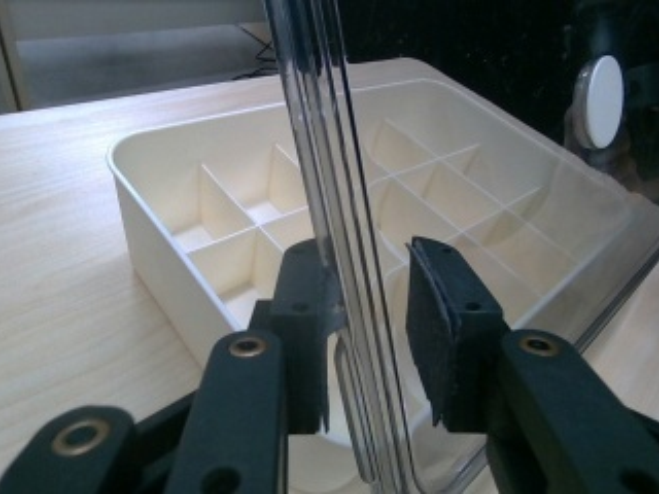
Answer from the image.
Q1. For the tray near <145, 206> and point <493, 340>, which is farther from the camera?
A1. the tray near <145, 206>

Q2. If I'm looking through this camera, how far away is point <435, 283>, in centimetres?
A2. 8.6 centimetres

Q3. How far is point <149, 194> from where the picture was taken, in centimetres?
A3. 25.8 centimetres

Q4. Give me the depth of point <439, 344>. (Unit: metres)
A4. 0.079 metres

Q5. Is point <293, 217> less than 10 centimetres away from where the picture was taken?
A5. no

